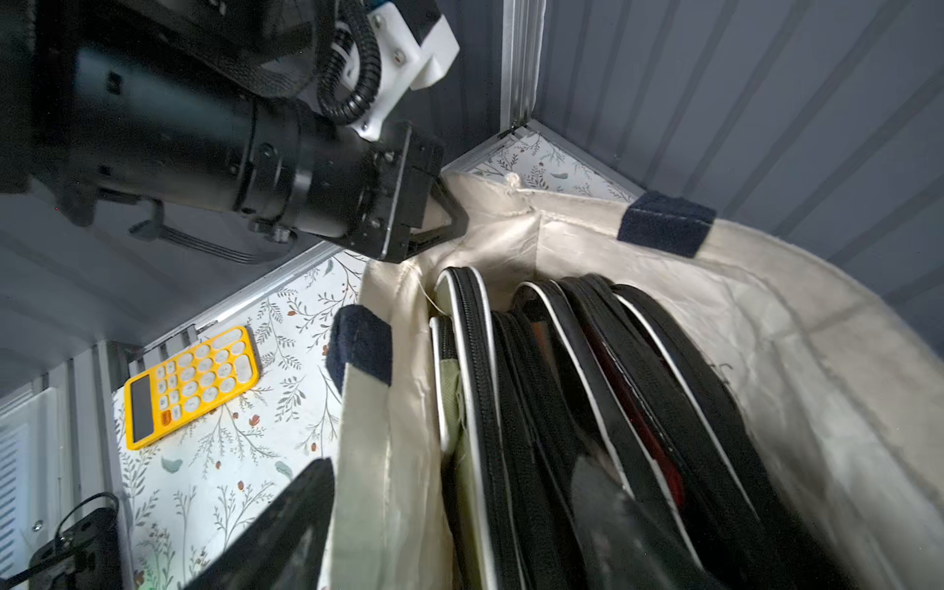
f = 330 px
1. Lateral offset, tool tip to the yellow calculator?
left by 30.0 cm
